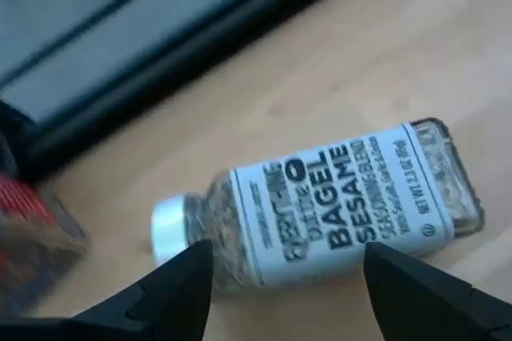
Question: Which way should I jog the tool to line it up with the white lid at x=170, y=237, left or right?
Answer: Left.

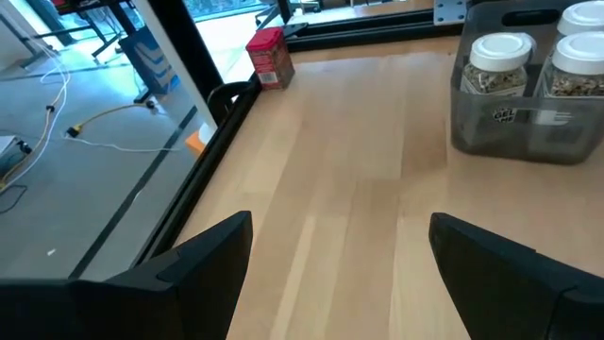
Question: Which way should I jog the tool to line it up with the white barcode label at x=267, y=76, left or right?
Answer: Left.

